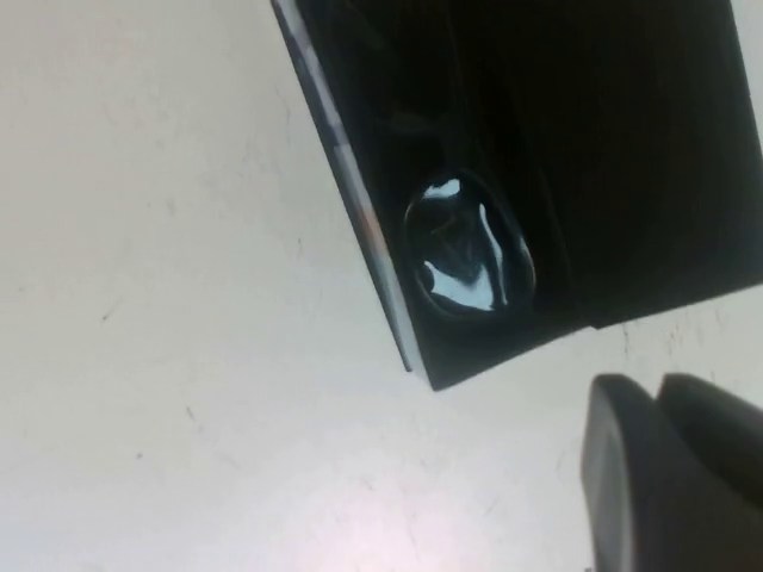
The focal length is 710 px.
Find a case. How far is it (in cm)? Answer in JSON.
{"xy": [644, 143], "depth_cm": 24.1}
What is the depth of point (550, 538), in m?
0.314
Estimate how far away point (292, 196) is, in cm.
26.4
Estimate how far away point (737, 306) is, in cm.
31.4
